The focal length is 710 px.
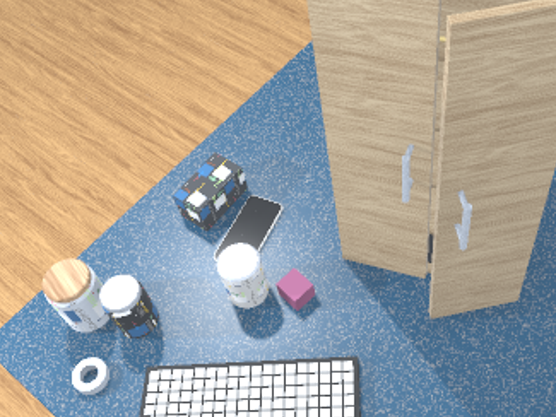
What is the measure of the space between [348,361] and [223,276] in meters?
0.251

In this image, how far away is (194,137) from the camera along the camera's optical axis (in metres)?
2.645

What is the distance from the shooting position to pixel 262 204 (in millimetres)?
1406

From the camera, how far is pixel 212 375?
1.221 m

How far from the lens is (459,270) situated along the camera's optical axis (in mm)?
1097

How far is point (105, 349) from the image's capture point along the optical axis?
4.250 feet

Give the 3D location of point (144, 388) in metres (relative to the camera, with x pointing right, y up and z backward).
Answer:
(-0.217, -0.296, -1.229)

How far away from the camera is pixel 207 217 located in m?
1.375

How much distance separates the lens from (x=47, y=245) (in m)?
2.472

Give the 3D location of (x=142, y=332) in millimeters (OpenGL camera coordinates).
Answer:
(-230, -212, -1279)

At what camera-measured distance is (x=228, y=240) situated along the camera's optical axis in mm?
1372

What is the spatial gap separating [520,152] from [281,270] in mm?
581

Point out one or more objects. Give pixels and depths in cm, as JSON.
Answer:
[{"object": "block", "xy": [295, 289], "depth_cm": 125.9}, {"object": "can", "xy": [243, 276], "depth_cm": 120.8}]

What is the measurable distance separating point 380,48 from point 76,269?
2.225 feet
